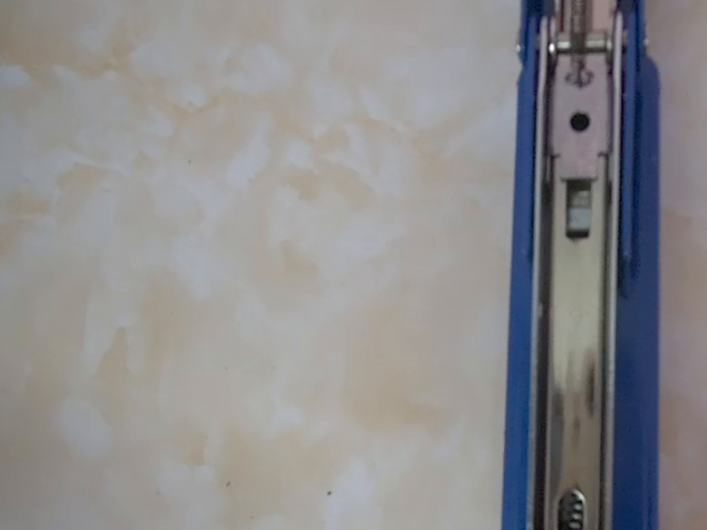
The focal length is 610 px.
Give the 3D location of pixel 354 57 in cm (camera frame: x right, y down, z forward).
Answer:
(0.3, -4.7, 16.8)

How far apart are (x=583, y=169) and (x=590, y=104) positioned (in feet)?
0.039

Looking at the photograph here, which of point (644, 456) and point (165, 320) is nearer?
point (644, 456)

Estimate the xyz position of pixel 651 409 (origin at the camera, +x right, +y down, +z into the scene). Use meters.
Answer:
(0.064, 0.029, 0.120)

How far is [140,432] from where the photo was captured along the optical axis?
0.180 meters

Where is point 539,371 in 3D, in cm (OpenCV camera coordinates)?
(3.5, 1.8, 11.1)

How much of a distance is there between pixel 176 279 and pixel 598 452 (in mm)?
120

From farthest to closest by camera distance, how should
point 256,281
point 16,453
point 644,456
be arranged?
point 16,453, point 256,281, point 644,456

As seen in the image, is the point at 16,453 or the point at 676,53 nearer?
the point at 676,53

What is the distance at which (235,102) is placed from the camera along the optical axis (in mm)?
181

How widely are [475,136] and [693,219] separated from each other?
0.055 metres

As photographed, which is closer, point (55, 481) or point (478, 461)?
point (478, 461)

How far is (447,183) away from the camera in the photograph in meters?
0.153

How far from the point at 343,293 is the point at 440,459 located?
0.149 feet

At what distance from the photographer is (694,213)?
0.126m

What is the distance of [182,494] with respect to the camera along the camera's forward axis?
172mm

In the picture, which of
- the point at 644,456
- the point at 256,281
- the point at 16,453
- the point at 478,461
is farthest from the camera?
the point at 16,453

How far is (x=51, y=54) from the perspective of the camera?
0.208 meters

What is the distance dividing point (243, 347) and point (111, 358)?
0.126 feet

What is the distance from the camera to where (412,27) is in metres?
0.163

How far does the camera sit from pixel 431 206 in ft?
0.504

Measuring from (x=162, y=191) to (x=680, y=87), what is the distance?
0.438ft

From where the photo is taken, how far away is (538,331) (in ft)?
0.367
